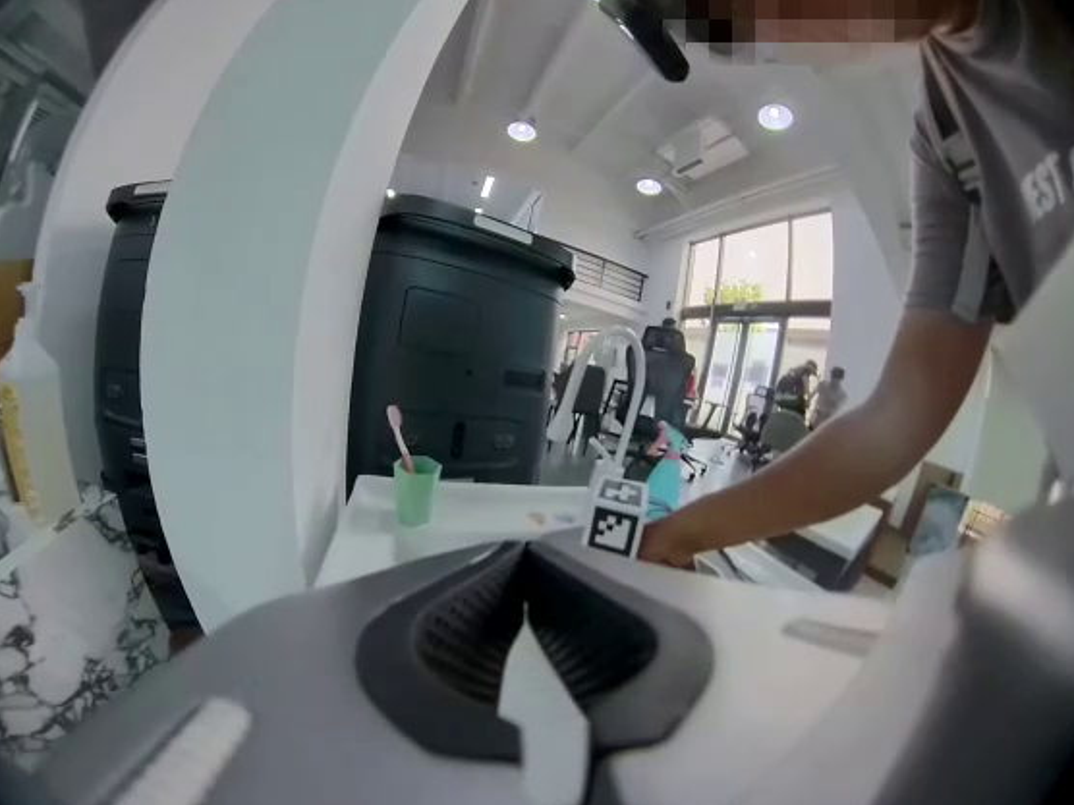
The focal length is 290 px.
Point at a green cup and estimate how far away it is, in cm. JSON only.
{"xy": [414, 489], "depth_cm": 40.4}
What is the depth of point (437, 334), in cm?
59.4
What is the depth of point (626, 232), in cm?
598.1
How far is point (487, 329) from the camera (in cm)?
63.9
